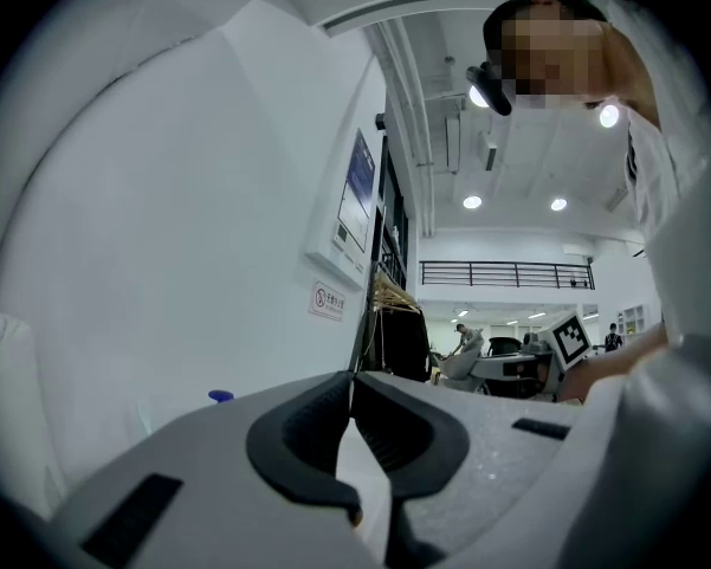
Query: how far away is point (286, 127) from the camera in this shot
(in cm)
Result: 41.5 centimetres
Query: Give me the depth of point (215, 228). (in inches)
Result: 11.1 inches
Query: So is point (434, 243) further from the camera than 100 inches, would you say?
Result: yep
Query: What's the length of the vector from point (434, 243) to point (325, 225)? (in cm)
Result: 725.5 centimetres
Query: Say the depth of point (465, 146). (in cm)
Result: 377.7 centimetres
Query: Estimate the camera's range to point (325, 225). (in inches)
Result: 22.8 inches
